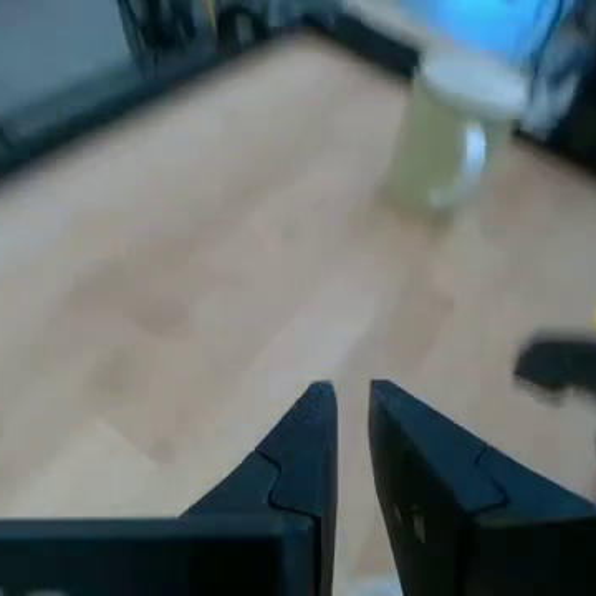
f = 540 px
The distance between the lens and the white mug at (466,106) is 16.2 inches.
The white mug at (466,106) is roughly 3.3 inches across.
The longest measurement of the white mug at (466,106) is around 5.3 inches.
